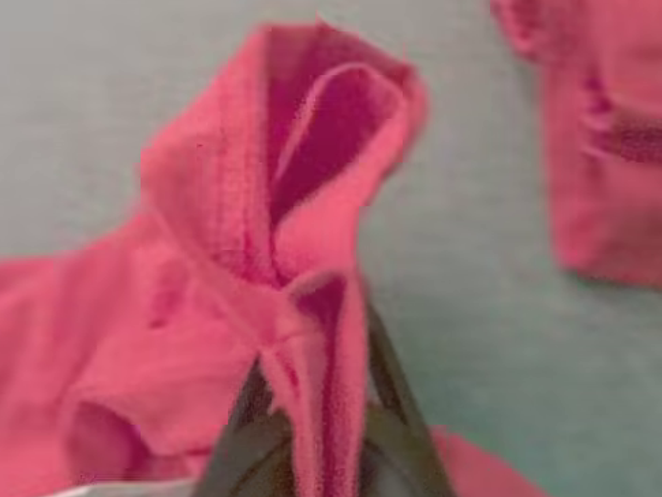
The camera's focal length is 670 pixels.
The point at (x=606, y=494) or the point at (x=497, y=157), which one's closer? the point at (x=606, y=494)
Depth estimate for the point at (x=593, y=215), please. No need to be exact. 18 centimeters
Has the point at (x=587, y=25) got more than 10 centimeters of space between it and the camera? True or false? true
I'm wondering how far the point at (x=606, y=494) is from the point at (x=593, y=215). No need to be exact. 7 centimeters
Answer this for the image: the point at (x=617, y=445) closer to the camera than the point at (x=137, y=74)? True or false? true
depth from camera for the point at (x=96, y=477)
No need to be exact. 16 centimeters
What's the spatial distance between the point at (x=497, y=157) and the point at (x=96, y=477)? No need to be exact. 15 centimeters
